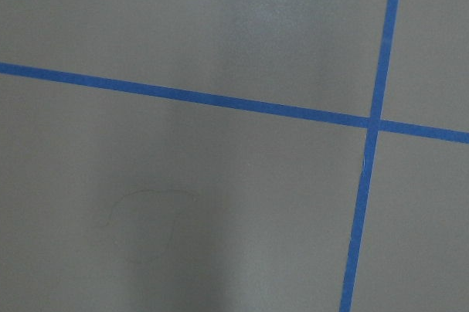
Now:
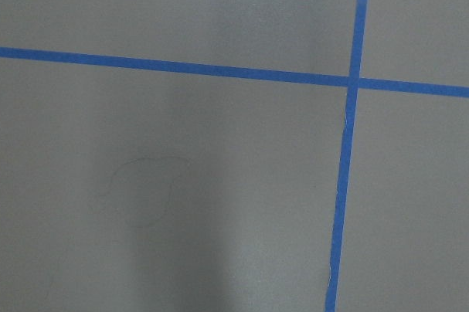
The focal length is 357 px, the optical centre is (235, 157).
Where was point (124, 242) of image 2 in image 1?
[122, 277]
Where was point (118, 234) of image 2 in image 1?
[116, 268]
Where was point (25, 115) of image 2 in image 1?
[25, 140]
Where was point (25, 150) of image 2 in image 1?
[24, 176]
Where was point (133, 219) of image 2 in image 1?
[132, 253]
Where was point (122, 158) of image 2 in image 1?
[124, 189]
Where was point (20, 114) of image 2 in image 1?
[20, 139]
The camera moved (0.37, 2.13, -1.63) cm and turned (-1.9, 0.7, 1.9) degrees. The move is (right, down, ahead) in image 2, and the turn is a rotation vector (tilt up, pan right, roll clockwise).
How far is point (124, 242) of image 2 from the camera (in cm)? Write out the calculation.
Match in image 1: (122, 277)
Lens distortion: small
Without the rotation = (122, 277) rotated by (1.9, -0.7, -1.9) degrees = (122, 268)
Parallax in y = 268 - 242 = 26 px
Pixels from centre = 268 - 157 = 111 px
Depth = (focal length * move down - pixels from centre * move ahead) / parallax = (357 * 2.13 - 111 * (-1.63)) / 26 = (760.41 - (-180.93)) / 26 = 941.34 / 26 = 36.2 cm
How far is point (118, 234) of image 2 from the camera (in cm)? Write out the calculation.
Match in image 1: (116, 268)
Lens distortion: small
Without the rotation = (116, 268) rotated by (1.9, -0.7, -1.9) degrees = (116, 259)
Parallax in y = 259 - 234 = 25 px
Pixels from centre = 259 - 157 = 102 px
Depth = (focal length * move down - pixels from centre * move ahead) / parallax = (357 * 2.13 - 102 * (-1.63)) / 25 = (760.41 - (-166.26)) / 25 = 926.67 / 25 = 37.1 cm
